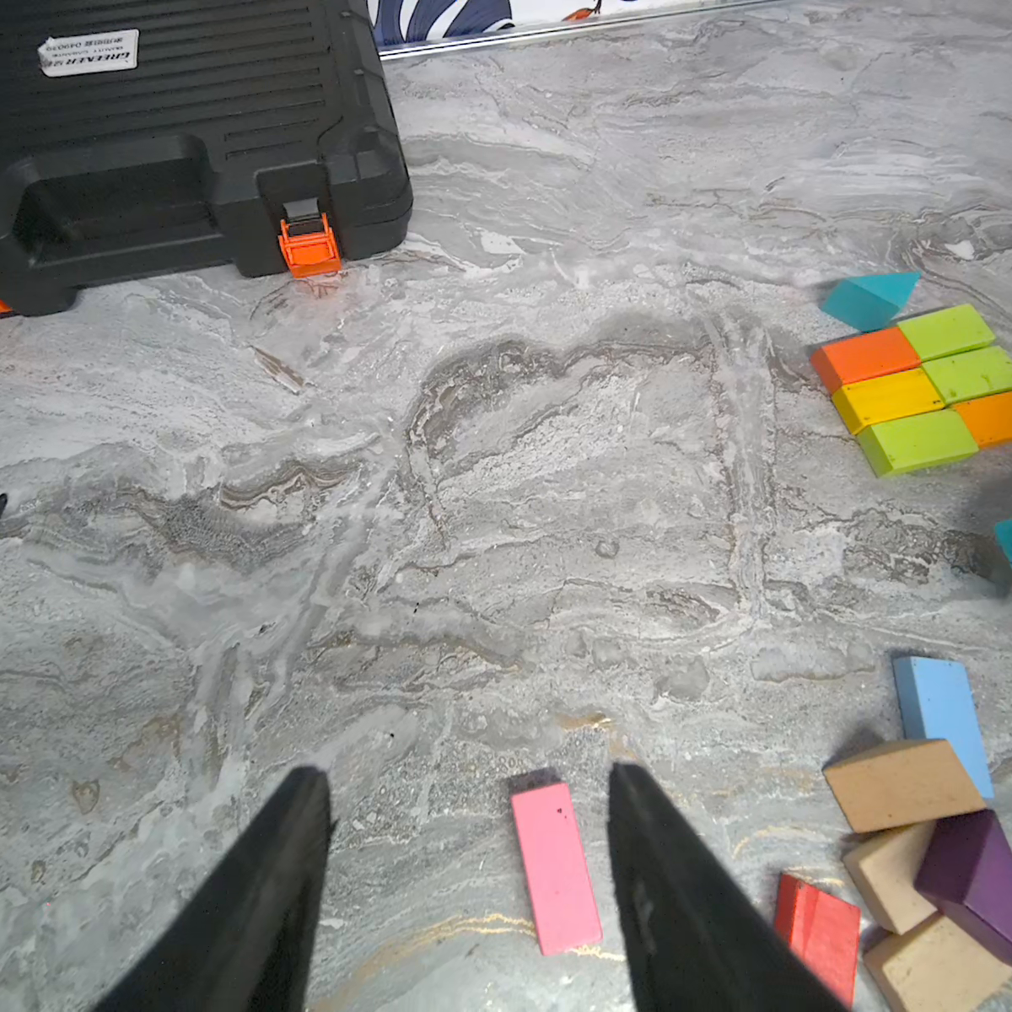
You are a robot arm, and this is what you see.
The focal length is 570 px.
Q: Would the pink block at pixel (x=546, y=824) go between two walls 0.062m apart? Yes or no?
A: yes
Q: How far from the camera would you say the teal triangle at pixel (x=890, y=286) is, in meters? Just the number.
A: 0.388
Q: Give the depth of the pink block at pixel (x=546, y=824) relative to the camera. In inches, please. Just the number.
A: 10.6
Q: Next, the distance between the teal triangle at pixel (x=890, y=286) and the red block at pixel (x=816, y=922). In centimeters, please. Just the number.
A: 36.3
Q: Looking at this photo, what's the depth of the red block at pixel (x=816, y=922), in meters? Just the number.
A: 0.256
